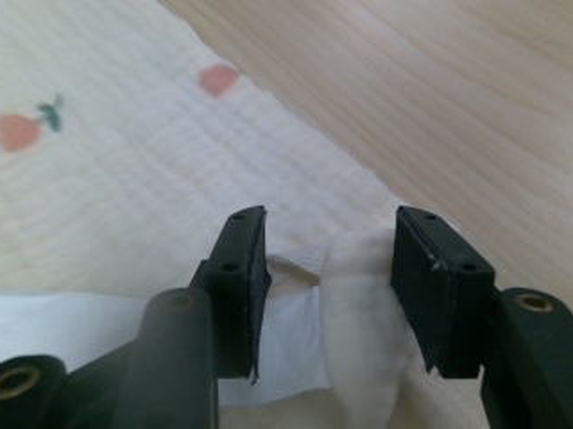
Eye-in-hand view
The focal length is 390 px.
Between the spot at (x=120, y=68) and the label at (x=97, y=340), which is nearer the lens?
the label at (x=97, y=340)

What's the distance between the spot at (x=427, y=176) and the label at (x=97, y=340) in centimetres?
~11.2 cm

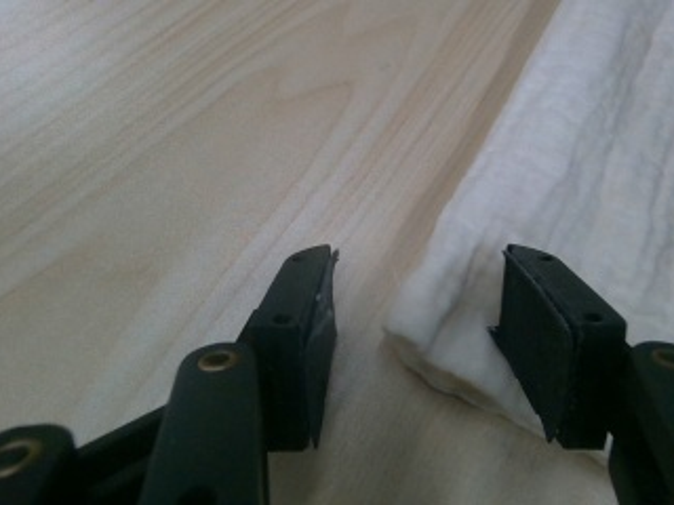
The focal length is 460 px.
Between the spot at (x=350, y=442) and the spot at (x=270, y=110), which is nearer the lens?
the spot at (x=350, y=442)

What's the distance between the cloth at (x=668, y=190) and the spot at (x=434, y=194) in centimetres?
~7.0 cm

